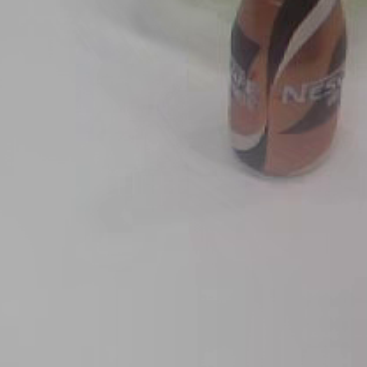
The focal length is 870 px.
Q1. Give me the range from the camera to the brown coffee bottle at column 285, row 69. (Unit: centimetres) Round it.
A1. 41 centimetres

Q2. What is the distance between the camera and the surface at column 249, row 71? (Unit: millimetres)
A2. 417 millimetres

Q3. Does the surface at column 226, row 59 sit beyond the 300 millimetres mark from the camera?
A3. Yes

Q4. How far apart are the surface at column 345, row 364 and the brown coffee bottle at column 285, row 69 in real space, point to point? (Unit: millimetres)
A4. 139 millimetres

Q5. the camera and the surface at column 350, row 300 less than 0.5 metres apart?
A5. Yes

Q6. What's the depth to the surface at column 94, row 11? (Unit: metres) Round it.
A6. 0.56 metres

